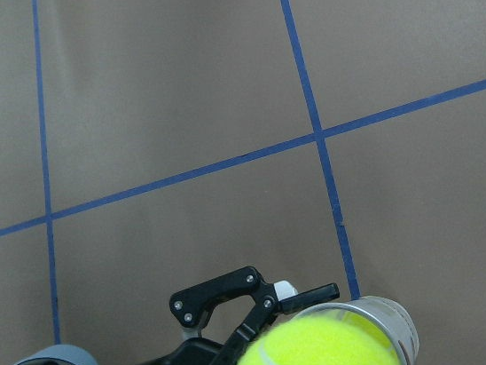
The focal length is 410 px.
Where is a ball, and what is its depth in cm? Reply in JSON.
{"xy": [314, 356], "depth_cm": 12.6}
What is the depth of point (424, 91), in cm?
43.8
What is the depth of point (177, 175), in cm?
52.2
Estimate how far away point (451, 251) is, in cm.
40.5
